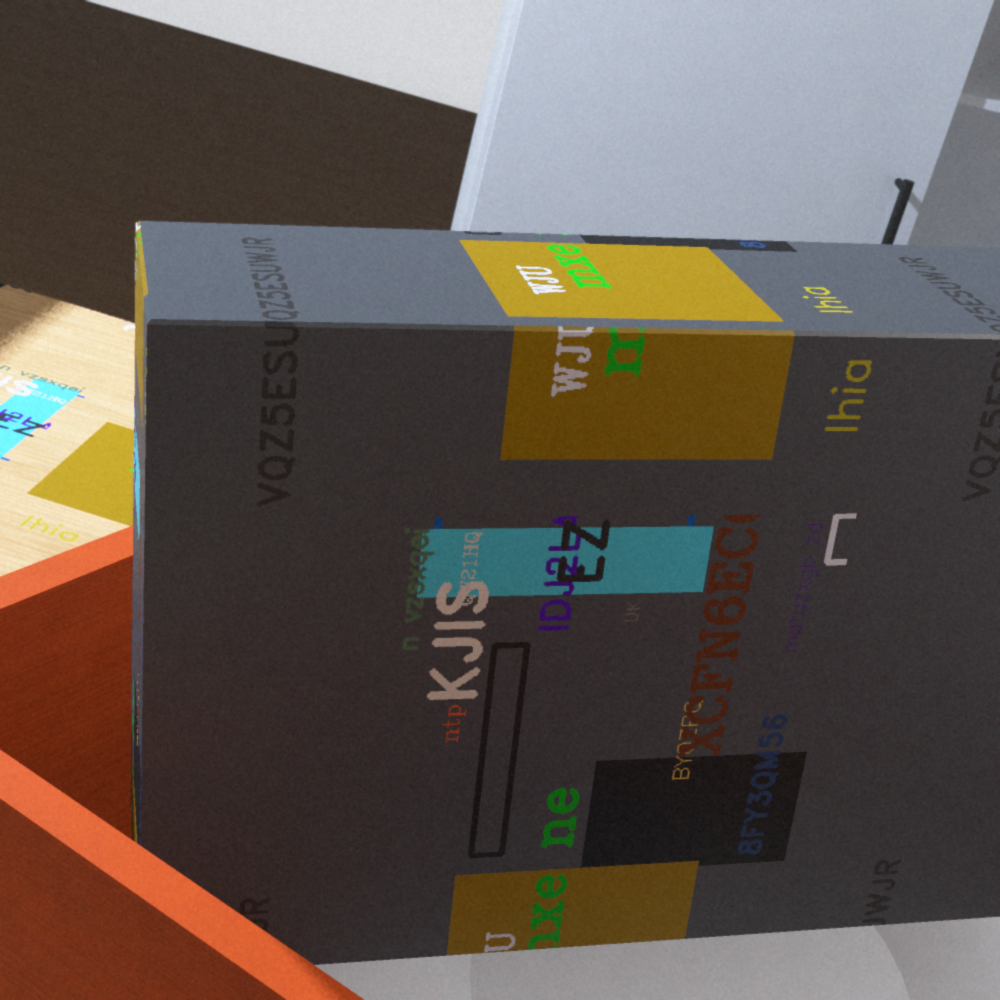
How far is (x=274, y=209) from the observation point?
3719 mm

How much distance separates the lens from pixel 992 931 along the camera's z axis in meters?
0.451

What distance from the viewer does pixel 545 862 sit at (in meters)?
0.392

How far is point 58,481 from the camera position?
714mm

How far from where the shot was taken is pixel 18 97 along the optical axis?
157.39 inches

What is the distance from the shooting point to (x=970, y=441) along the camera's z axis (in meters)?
0.367

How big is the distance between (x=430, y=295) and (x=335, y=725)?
9.3cm

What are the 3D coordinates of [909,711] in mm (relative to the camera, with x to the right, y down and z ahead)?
(94, 48, 396)

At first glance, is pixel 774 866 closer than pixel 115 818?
Yes

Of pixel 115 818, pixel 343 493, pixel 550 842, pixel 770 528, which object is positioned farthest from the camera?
pixel 115 818

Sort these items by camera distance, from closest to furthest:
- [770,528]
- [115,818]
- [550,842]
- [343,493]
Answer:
1. [343,493]
2. [770,528]
3. [550,842]
4. [115,818]

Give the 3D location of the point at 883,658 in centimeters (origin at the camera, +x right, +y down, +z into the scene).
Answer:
(8.6, 3.6, 38.7)

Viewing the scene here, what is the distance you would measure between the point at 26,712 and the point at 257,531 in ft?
0.416

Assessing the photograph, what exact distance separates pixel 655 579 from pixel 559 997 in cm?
12.3

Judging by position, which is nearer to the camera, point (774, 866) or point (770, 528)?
point (770, 528)

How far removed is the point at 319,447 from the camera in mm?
334

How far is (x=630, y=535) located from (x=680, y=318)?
46 mm

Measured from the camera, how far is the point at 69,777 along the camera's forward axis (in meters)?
0.462

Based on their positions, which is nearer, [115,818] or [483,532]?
[483,532]

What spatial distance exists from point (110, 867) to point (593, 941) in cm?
12.4

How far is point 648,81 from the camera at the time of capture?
1607mm

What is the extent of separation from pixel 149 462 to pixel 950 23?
1.415 m

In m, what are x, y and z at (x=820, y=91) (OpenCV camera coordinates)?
(0.299, -0.381, 1.614)
